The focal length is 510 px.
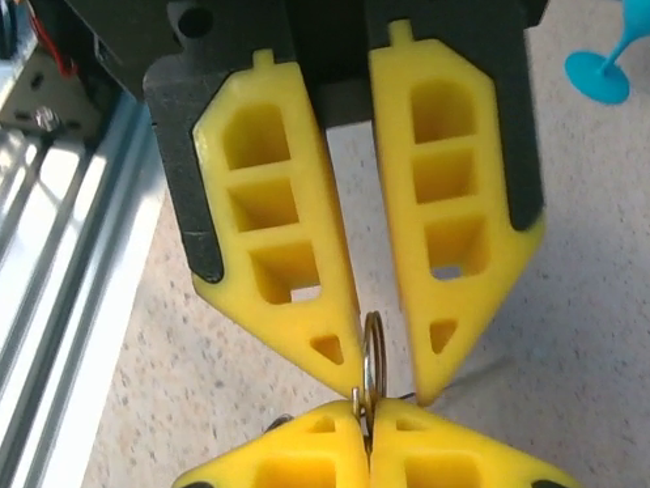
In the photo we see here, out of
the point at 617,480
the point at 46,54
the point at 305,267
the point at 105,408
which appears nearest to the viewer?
the point at 305,267

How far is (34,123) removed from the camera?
1.243 feet

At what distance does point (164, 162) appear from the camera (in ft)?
0.291

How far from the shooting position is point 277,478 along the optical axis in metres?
0.074

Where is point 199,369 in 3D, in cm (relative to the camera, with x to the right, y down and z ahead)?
(-7.7, 7.8, 32.4)

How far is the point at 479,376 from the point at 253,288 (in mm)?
298

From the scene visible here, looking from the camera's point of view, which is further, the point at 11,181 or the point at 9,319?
the point at 11,181

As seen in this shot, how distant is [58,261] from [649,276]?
0.449m

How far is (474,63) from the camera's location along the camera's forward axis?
8.3cm

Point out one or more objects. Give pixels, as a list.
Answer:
- small silvery ring [378, 348]

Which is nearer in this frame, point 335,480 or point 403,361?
point 335,480

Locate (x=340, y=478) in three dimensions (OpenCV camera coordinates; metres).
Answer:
(0.002, 0.030, 0.066)

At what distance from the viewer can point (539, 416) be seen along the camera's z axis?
1.114 ft

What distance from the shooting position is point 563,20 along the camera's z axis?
553 millimetres

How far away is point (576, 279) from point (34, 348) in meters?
0.384

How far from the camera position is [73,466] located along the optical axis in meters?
0.293

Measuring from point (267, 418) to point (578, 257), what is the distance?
0.276m

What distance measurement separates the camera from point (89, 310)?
1.102 feet
